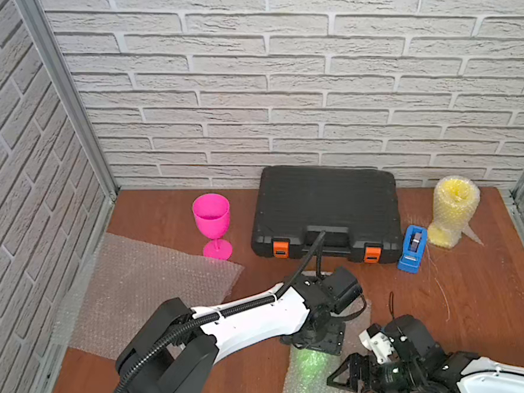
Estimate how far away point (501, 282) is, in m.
1.046
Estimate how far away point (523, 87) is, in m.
1.019
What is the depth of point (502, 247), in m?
1.110
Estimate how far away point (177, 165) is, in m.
1.208
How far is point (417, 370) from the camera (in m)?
0.686
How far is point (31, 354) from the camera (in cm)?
90.3
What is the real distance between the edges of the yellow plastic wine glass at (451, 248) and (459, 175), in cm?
18.7
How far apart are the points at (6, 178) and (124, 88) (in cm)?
35.2
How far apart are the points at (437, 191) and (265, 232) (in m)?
0.420
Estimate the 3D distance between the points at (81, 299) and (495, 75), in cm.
110.0
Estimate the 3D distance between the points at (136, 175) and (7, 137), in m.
0.432
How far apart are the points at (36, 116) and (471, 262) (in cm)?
106.0
